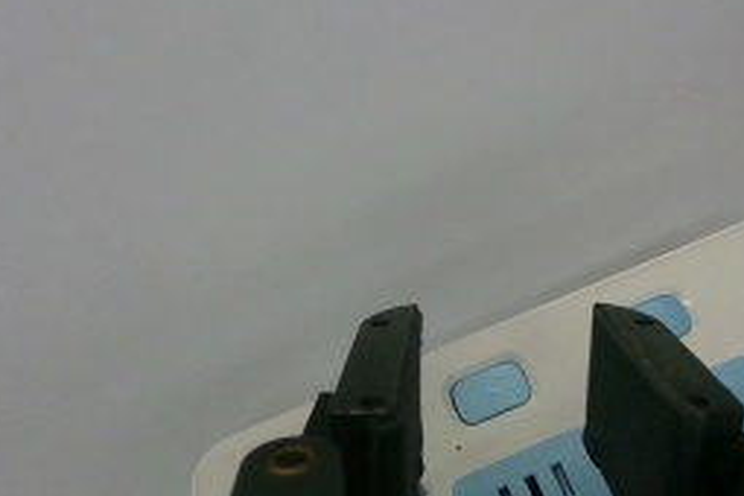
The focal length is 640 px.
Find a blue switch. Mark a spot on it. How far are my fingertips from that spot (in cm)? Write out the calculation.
Where the fingertips would meet: at (509, 354), depth ≈ 11.4 cm
Blue switch: at (488, 392), depth ≈ 15.0 cm
Ahead = object depth - fingertip depth = 15.0 - 11.4 = 3.6 cm
Right of the fingertips ≈ -0.2 cm
Down from the fingertips ≈ 1.1 cm
Total distance = √(ahead² + right² + down²) = √(3.6² + (-0.2)² + 1.1²) = 3.8 cm
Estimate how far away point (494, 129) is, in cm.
22.1
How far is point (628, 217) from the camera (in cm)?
20.2
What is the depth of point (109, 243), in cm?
21.6
